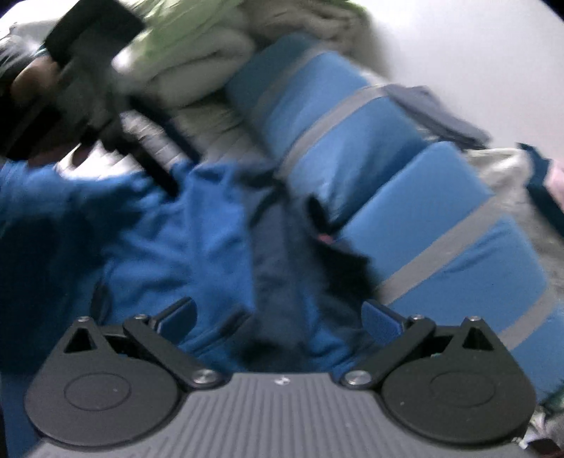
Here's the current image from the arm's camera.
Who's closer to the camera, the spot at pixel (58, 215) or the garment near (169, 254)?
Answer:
The spot at pixel (58, 215)
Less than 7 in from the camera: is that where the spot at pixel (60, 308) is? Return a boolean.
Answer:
False
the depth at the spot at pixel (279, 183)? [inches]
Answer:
Roughly 23.1 in
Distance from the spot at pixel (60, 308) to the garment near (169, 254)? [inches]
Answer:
Roughly 7.6 in
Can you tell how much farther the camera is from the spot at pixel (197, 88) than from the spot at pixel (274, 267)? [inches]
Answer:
Roughly 9.0 in
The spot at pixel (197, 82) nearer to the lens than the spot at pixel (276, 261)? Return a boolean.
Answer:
False
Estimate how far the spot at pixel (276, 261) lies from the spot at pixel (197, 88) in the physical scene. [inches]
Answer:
Roughly 23.4 in
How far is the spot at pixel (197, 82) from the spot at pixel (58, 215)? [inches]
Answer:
Roughly 23.5 in
